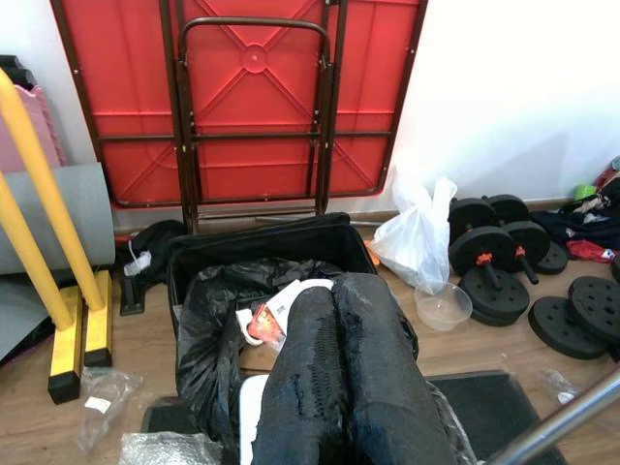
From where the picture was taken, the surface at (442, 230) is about 124 centimetres away.
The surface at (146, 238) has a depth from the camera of 125 centimetres.
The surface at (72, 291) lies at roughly 110 centimetres from the camera.
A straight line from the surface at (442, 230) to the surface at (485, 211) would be 25 centimetres long.
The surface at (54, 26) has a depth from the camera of 91 centimetres.
